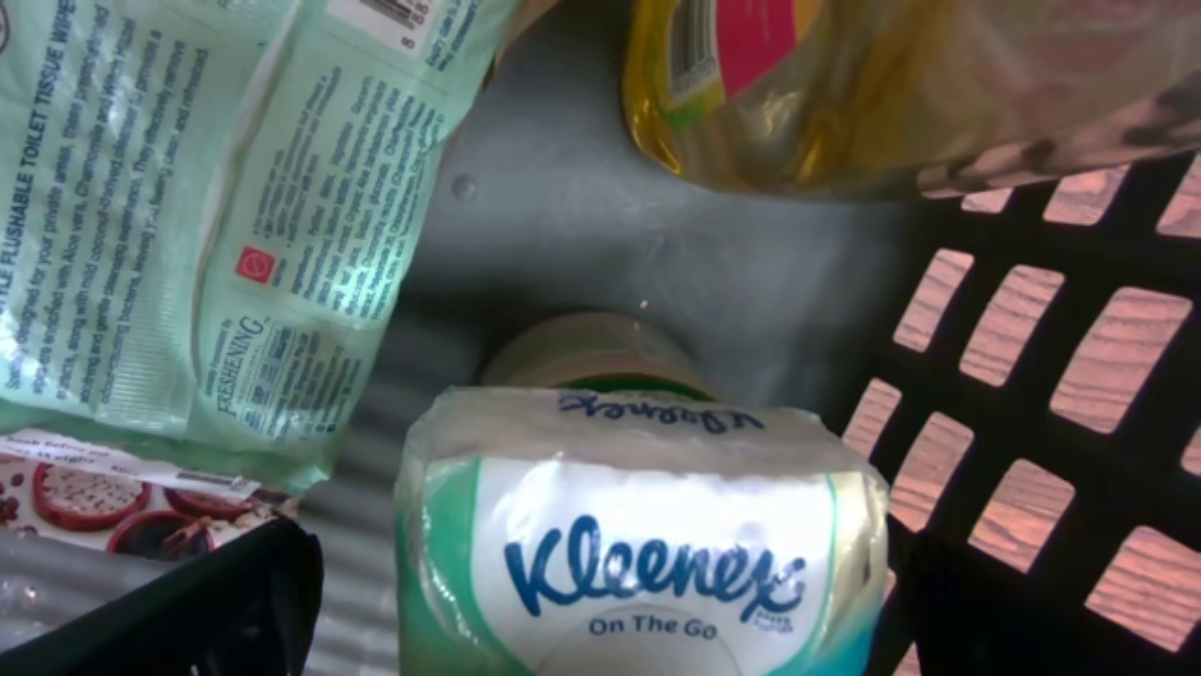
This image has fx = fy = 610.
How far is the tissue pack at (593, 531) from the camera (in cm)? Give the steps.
True size ≈ 5.2 cm
Opposite edges: (396, 531), (886, 531)
Size in pixels = 886 − 396 = 490 px
Distance = focal length × true size ÷ size in pixels = 610 × 5.2 ÷ 490 = 6.5 cm
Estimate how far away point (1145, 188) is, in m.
0.11
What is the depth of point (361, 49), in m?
0.09
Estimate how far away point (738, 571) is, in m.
0.06
